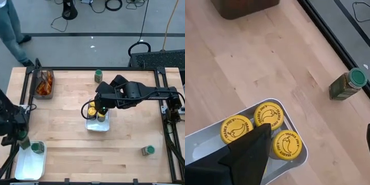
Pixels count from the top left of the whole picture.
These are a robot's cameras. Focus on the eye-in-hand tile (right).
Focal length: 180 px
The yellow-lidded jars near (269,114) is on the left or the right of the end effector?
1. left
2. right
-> 1. left
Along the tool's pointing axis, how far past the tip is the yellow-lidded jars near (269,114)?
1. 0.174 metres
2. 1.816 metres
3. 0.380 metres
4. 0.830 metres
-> 1. 0.174 metres
